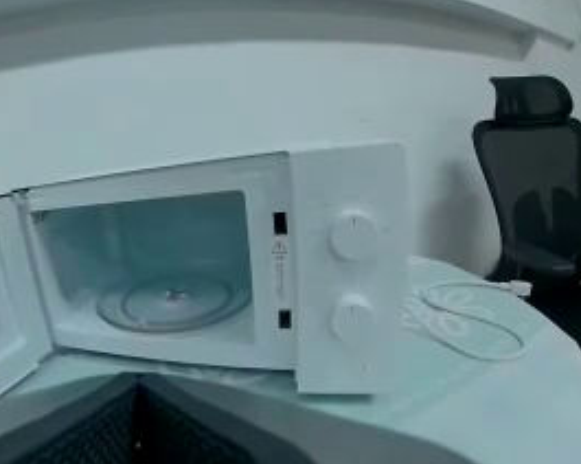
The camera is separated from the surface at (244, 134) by 90 centimeters.
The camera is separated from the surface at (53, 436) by 5 centimeters.
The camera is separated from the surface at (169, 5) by 73 centimeters.
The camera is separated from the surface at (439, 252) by 140 centimeters.
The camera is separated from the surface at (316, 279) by 31 centimeters.
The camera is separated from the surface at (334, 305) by 32 centimeters.
